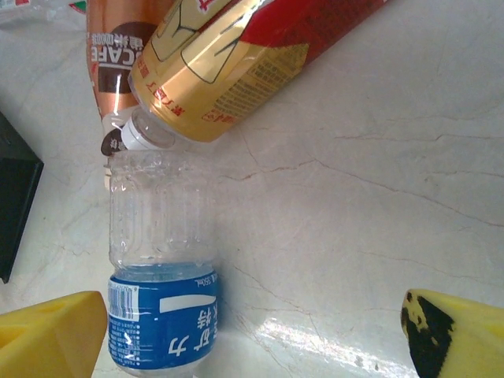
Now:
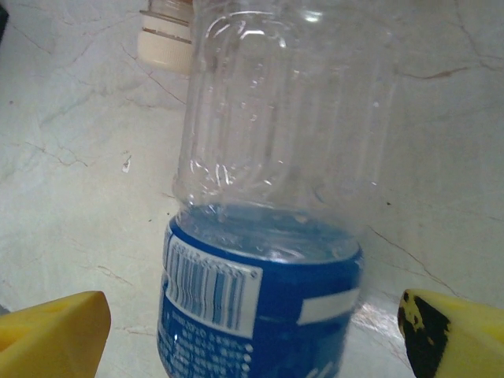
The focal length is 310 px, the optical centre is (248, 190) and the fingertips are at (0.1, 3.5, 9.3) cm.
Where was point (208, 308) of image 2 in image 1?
[120, 310]
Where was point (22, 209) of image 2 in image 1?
[50, 292]
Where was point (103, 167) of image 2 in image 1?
[99, 253]
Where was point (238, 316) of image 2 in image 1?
[131, 311]
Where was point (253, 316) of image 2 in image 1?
[138, 310]
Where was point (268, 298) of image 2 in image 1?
[143, 300]
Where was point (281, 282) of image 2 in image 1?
[148, 291]
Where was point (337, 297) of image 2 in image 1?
[183, 298]
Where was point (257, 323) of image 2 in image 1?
[140, 313]
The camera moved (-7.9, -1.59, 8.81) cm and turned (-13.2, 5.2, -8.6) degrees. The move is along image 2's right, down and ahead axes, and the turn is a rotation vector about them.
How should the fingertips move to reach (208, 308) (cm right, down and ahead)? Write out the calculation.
Match in image 1: (120, 310)
Lens distortion: small
Without the rotation = (120, 310) rotated by (13.2, -5.2, 8.6) degrees = (82, 215)
Shift in x = 82 − 208 = -126 px
Pixels from centre = 82 − 248 = -166 px
Depth = (focal length × move right − pixels from centre × move ahead) / shift = (310 × (-7.9) − (-166) × 8.81) / (-126) = (-2449 − (-1462.46)) / (-126) = -986.54 / (-126) = 7.8 cm
Right of the camera = (x − centre x) × depth / focal length = (208 − 248) × 7.8 / 310 = -1.0 cm
Down from the camera = (y − centre y) × depth / focal length = (308 − 190) × 7.8 / 310 = 3.0 cm
Offset = (right, down, depth) − fingertips = (-1.0, 3.0, 7.8) − (0.1, 3.5, 9.3) = (-1.1, -0.5, -1.5) cm
Would the fingertips close on that exact spot? maybe
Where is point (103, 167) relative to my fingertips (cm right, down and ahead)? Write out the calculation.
Match in image 1: (99, 253)
Lens distortion: small
Without the rotation = (99, 253) rotated by (13.2, -5.2, 8.6) degrees = (62, 156)
Shift in x = 62 − 103 = -41 px
Pixels from centre = 62 − 248 = -186 px
Depth = (focal length × move right − pixels from centre × move ahead) / shift = (310 × (-7.9) − (-186) × 8.81) / (-41) = (-2449 − (-1638.66)) / (-41) = -810.34 / (-41) = 19.8 cm
Right of the camera = (x − centre x) × depth / focal length = (103 − 248) × 19.8 / 310 = -9.3 cm
Down from the camera = (y − centre y) × depth / focal length = (167 − 190) × 19.8 / 310 = -1.5 cm
Offset = (right, down, depth) − fingertips = (-9.3, -1.5, 19.8) − (0.1, 3.5, 9.3) = (-9.4, -5.0, 10.5) cm
Would the fingertips close on that exact spot? no
